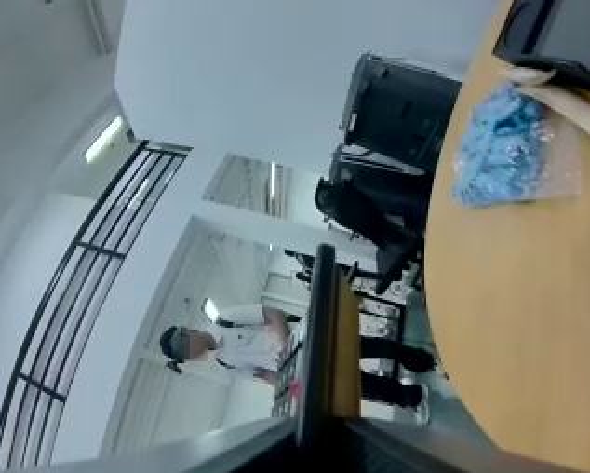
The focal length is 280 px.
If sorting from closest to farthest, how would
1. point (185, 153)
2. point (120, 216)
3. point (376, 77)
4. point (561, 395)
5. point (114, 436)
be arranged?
point (561, 395) → point (376, 77) → point (114, 436) → point (120, 216) → point (185, 153)

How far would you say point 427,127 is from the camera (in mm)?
1652

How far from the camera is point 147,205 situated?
302.1 cm

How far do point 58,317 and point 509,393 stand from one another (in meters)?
3.341

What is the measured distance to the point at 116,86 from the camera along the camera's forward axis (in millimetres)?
2744

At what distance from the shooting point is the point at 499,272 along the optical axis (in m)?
0.372

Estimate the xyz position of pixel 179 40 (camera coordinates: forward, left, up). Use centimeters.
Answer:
(220.7, 101.6, 173.8)

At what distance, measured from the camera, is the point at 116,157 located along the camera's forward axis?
3951mm

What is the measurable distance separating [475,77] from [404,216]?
1459mm

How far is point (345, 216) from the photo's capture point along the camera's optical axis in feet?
5.842

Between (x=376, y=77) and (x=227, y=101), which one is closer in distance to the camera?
(x=376, y=77)

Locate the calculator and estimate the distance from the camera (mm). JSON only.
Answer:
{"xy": [326, 337], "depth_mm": 97}

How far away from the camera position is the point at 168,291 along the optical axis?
2714 millimetres

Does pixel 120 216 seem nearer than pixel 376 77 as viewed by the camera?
No

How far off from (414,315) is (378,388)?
842 millimetres

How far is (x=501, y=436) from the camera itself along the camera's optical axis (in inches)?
9.50

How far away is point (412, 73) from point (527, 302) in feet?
5.775

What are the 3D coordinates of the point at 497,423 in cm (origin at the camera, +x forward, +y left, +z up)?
(25.8, -26.0, -23.3)
